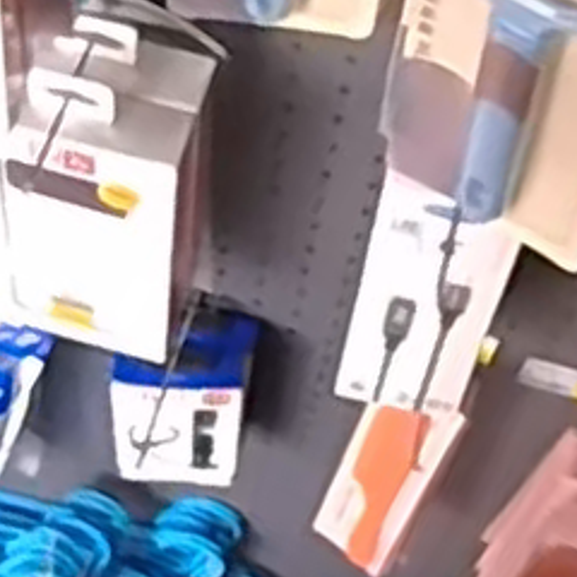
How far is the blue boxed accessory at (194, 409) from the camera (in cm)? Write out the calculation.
Edges: (202, 307), (202, 489)
True size ≈ 11.9 cm
Apparent size = 489 − 307 = 182 px
Focal length ≈ 1430 px
Distance from the camera = focal length × true size / apparent size = 1430 × 11.9 / 182 = 93.5 cm
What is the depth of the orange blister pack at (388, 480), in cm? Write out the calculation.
Edges: (447, 409), (358, 570)
True size ≈ 11.8 cm
Apparent size = √((447 − 358)² + (570 − 409)²) = 184 px
Distance from the camera = focal length × true size / apparent size = 1430 × 11.8 / 184 = 91.7 cm
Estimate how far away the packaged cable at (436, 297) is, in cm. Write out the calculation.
Edges: (422, 185), (367, 405)
True size ≈ 10.9 cm
Apparent size = √((422 − 367)² + (405 − 185)²) = 227 px
Distance from the camera = focal length × true size / apparent size = 1430 × 10.9 / 227 = 68.7 cm
